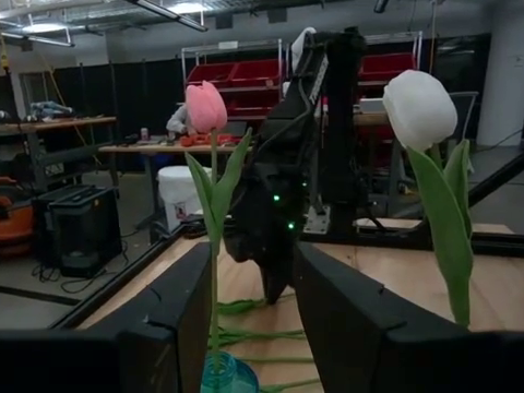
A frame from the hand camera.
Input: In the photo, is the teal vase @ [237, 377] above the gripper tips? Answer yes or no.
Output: no
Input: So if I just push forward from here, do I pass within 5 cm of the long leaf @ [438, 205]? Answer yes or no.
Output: no
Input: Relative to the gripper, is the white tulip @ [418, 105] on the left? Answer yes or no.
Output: no
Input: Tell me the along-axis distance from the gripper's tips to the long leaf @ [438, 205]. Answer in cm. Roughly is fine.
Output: 8 cm
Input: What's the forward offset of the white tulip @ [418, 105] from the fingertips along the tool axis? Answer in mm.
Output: 99 mm
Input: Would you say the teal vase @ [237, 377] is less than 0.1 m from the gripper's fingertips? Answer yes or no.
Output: no
